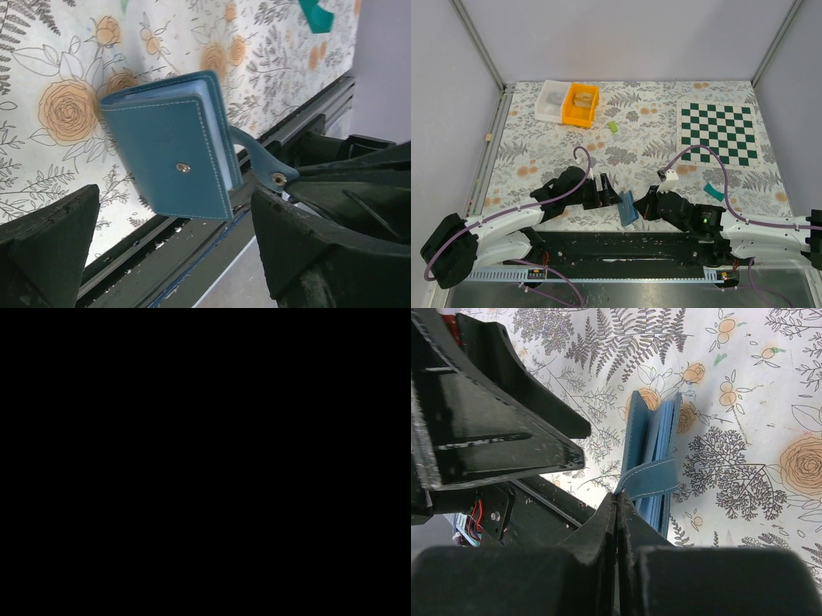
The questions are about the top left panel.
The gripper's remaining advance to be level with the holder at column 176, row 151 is 3 cm.
